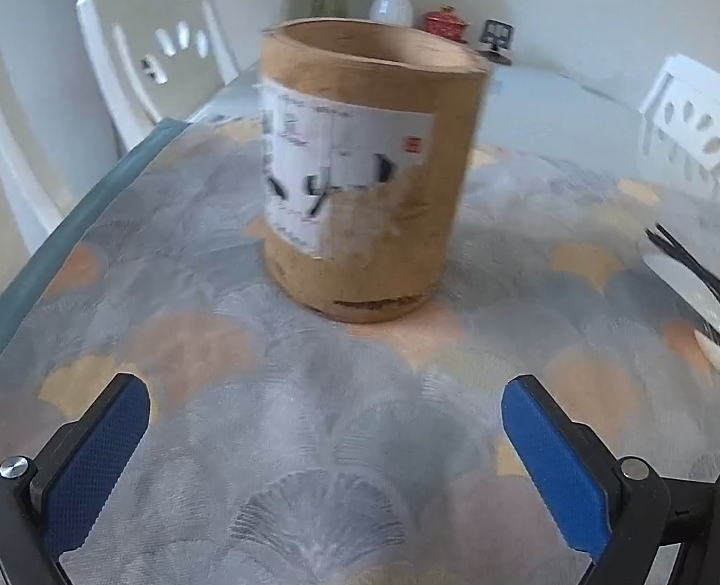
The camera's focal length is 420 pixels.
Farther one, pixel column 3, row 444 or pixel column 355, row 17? pixel column 355, row 17
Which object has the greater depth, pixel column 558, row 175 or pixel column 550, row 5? pixel column 550, row 5
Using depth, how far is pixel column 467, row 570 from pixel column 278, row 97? about 7.0 in
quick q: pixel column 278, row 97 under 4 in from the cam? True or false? false
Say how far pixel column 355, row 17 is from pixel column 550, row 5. about 17.5 in
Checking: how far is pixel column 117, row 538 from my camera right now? about 4.3 in
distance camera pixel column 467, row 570 about 4.6 in
